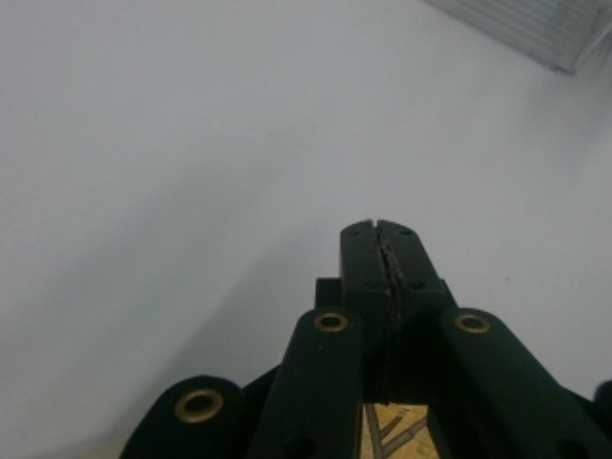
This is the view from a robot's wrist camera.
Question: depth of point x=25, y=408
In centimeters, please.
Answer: 14.4 centimeters

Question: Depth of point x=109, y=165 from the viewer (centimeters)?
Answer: 18.8 centimeters

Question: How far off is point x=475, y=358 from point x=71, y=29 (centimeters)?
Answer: 24.9 centimeters

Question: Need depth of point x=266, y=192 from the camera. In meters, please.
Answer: 0.189 meters

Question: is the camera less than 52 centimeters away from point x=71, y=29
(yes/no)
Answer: Yes

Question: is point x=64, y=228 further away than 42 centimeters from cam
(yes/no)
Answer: No

